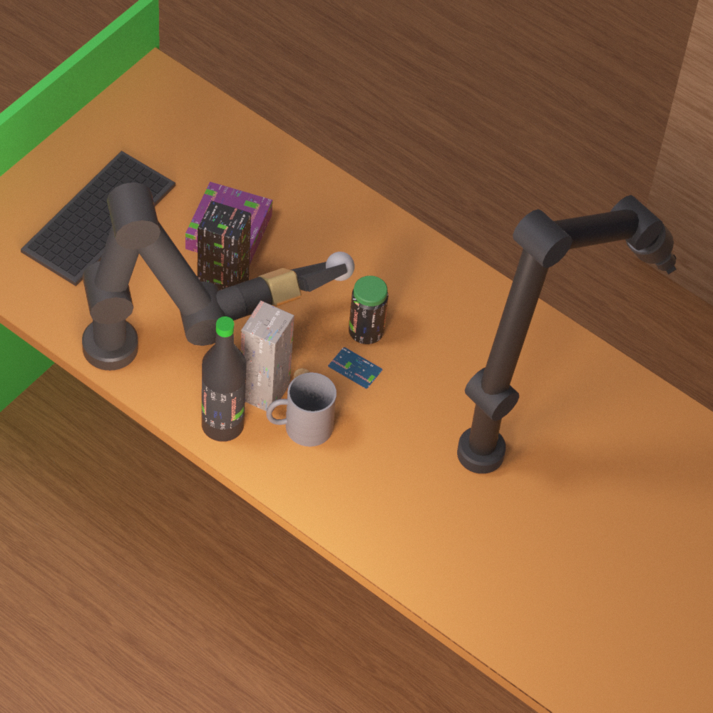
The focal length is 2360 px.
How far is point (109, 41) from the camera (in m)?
4.526
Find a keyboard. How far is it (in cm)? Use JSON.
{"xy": [90, 219], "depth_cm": 440.7}
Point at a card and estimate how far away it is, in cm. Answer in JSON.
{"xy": [355, 367], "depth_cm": 426.7}
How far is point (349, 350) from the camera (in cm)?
428.8
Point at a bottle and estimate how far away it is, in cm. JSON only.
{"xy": [223, 386], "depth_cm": 401.7}
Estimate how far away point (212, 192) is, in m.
4.422
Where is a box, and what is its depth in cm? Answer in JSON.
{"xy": [224, 245], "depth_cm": 418.4}
